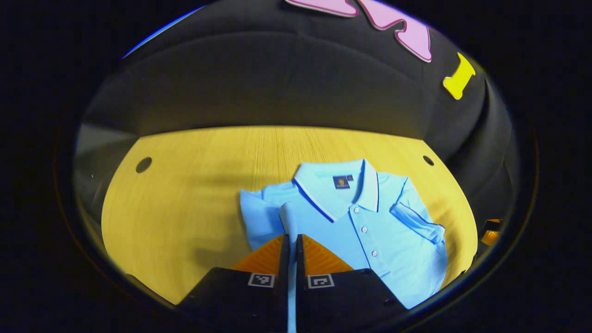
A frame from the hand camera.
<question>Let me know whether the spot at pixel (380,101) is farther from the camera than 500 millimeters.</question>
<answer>no</answer>
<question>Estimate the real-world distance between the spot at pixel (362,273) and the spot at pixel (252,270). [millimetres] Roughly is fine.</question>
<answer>67 millimeters</answer>
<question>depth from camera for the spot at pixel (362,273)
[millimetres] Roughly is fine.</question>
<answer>60 millimeters</answer>
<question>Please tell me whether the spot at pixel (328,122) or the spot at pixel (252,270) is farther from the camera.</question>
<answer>the spot at pixel (328,122)</answer>
